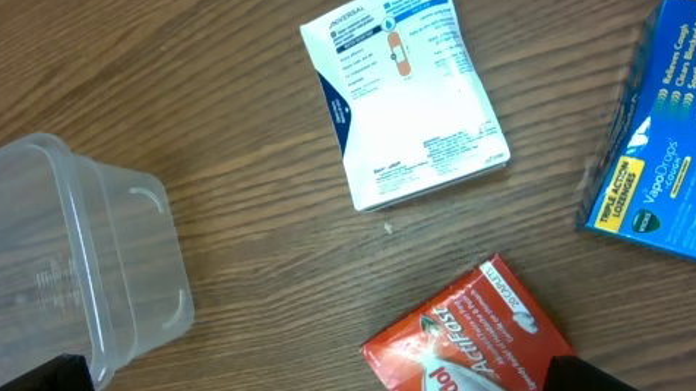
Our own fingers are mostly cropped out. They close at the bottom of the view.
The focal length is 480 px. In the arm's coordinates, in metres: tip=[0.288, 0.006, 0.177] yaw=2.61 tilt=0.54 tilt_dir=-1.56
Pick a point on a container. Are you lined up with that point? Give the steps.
Container: at (16, 267)
Spot straight below the gripper: (407, 277)
Offset right in the image ~ -0.301 m
Offset up in the image ~ -0.005 m (measured parallel to the ground, though from here the point appears above the landing spot)
Image right, in the arm's axes = (cos(yaw), sin(yaw)) = (cos(2.61), sin(2.61)) = (-0.862, 0.507)
Image up, in the arm's axes = (-sin(yaw), cos(yaw)) = (-0.507, -0.862)
Move = offset right * image right + offset up * image up = -0.301 * (-0.862, 0.507) + (-0.005) * (-0.507, -0.862) = (0.262, -0.148) m
Goal = tip + move = (0.288, 0.006) + (0.262, -0.148) = (0.550, -0.142) m
Distance to move = sqrt(0.262**2 + (-0.148)**2) = 0.301 m
Lined up (within 0.02 m)? 0.301 >= 0.02, so no
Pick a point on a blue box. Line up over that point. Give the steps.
Blue box: at (683, 195)
Spot straight below the gripper: (407, 277)
Offset right in the image ~ 0.124 m
Offset up in the image ~ 0.044 m
Image right, in the arm's axes = (cos(yaw), sin(yaw)) = (cos(2.61), sin(2.61)) = (-0.862, 0.507)
Image up, in the arm's axes = (-sin(yaw), cos(yaw)) = (-0.507, -0.862)
Move = offset right * image right + offset up * image up = 0.124 * (-0.862, 0.507) + 0.044 * (-0.507, -0.862) = (-0.129, 0.025) m
Goal = tip + move = (0.288, 0.006) + (-0.129, 0.025) = (0.159, 0.031) m
Distance to move = sqrt((-0.129)**2 + 0.025**2) = 0.131 m
Already lined up (within 0.02 m)? 0.131 >= 0.02, so no
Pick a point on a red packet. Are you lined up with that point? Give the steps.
Red packet: at (458, 360)
Spot straight below the gripper: (407, 277)
Offset right in the image ~ 0.028 m
Offset up in the image ~ -0.037 m
Image right, in the arm's axes = (cos(yaw), sin(yaw)) = (cos(2.61), sin(2.61)) = (-0.862, 0.507)
Image up, in the arm's axes = (-sin(yaw), cos(yaw)) = (-0.507, -0.862)
Move = offset right * image right + offset up * image up = 0.028 * (-0.862, 0.507) + (-0.037) * (-0.507, -0.862) = (-0.005, 0.046) m
Goal = tip + move = (0.288, 0.006) + (-0.005, 0.046) = (0.283, 0.052) m
Distance to move = sqrt((-0.005)**2 + 0.046**2) = 0.046 m
Lined up (within 0.02 m)? 0.046 >= 0.02, so no
